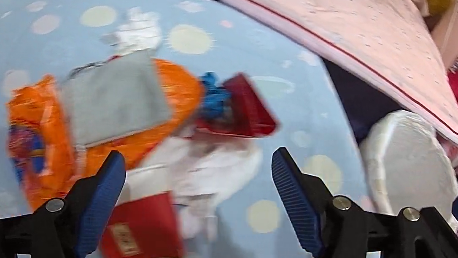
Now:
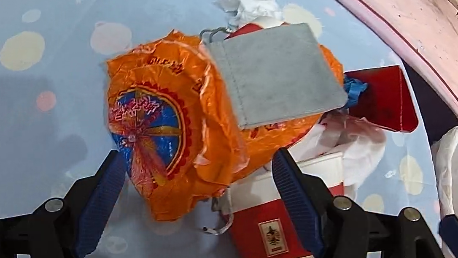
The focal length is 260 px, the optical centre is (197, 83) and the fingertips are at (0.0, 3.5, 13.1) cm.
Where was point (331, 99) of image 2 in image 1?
[157, 115]
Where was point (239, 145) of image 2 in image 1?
[73, 160]
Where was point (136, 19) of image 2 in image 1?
[35, 64]
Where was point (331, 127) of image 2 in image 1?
[198, 139]
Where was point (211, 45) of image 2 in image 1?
[68, 82]
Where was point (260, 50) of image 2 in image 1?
[103, 81]
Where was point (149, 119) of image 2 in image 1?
[28, 144]
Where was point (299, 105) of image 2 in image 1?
[129, 123]
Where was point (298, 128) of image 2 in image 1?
[142, 143]
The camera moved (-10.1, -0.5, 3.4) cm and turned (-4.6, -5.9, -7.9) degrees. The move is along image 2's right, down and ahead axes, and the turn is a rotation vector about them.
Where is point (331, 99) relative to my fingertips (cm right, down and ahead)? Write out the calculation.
In image 1: (157, 115)
Lens distortion: too large to triangulate
Depth by eye ~ 15.7 cm
Right of the camera ~ 9.0 cm
Down from the camera ~ 1.1 cm
From the fingertips = (right, down, depth) - fingertips = (9.0, 1.1, 15.7) - (0.0, 3.5, 13.1) = (9.0, -2.4, 2.6) cm
Would the fingertips close on that exact spot? no
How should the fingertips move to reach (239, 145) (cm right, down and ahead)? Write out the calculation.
In image 1: (73, 160)
Lens distortion: too large to triangulate
Depth by eye ~ 13.8 cm
Right of the camera = (x - centre x) * depth / focal length = (239 - 197) * 13.8 / 260 = 2.2 cm
Down from the camera = (y - centre y) * depth / focal length = (145 - 83) * 13.8 / 260 = 3.3 cm
From the fingertips = (right, down, depth) - fingertips = (2.2, 3.3, 13.8) - (0.0, 3.5, 13.1) = (2.2, -0.2, 0.7) cm
Would the fingertips close on that exact spot? maybe
